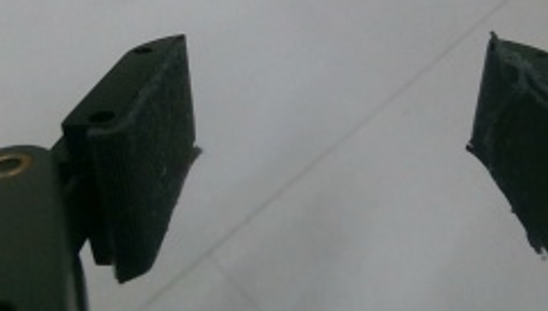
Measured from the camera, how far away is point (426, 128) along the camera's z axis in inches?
7.56

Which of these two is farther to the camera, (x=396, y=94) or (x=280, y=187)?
(x=396, y=94)

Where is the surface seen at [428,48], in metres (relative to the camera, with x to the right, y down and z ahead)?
(0.069, -0.048, 0.213)

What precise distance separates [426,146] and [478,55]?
5.9 cm

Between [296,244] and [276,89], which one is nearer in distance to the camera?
[296,244]

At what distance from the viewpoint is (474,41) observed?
0.22 m

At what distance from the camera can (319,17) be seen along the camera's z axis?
8.57 inches

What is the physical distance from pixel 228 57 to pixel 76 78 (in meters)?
0.06

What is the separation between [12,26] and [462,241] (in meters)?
0.19

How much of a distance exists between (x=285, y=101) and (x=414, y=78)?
0.06 m

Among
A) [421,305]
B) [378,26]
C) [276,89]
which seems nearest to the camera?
[421,305]

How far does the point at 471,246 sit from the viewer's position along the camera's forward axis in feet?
0.56

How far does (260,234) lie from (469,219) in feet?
0.24

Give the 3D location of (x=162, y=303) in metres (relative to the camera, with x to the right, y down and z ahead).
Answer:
(-0.033, 0.044, 0.153)

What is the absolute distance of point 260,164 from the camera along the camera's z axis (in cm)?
17.9

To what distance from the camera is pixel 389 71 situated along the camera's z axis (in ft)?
0.67

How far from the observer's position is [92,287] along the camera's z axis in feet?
0.51

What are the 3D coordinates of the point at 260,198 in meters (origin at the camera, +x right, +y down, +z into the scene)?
(-0.004, 0.015, 0.172)

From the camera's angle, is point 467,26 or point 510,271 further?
point 467,26

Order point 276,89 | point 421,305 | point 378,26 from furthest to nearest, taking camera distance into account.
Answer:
1. point 378,26
2. point 276,89
3. point 421,305

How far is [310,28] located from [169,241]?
11.0 cm

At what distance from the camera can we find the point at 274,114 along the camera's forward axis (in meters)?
0.19

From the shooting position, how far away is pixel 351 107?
0.638 ft
